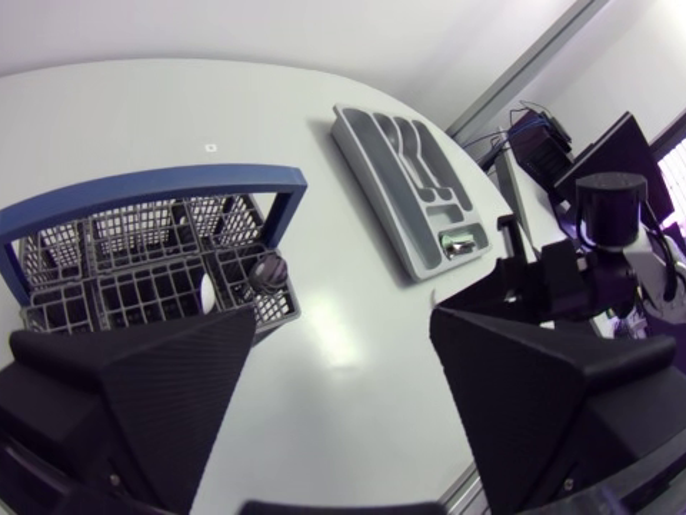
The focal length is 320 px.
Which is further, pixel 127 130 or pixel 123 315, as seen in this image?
pixel 127 130

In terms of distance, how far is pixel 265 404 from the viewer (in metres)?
0.323

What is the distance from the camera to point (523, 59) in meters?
0.687

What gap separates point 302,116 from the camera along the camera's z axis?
1.943 ft

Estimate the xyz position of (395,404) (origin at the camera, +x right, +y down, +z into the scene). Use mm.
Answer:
(70, 198, 402)

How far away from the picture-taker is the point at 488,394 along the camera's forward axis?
7.3 cm

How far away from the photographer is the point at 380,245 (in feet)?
1.742

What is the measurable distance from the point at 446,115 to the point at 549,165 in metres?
0.512

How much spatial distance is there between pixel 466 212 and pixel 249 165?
0.570 m

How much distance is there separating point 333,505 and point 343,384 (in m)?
0.158

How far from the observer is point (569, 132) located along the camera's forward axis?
163.9 centimetres

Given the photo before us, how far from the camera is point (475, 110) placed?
85.9 cm

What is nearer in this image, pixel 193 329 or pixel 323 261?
pixel 193 329

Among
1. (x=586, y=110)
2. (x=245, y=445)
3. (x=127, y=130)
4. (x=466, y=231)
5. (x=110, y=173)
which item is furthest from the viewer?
(x=586, y=110)

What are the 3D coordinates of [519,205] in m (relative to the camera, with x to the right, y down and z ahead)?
(0.637, -0.178, 1.035)

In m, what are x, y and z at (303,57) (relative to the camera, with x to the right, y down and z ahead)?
(-0.097, -0.485, 0.680)

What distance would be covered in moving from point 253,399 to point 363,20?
80.7cm

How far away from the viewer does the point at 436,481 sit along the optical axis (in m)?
0.370

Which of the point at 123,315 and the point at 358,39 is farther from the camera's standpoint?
the point at 358,39

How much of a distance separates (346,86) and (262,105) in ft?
0.979

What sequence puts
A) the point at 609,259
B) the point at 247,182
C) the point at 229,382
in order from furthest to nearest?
the point at 609,259, the point at 247,182, the point at 229,382

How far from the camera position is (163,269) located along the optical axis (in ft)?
0.720

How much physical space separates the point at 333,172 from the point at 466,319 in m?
0.502
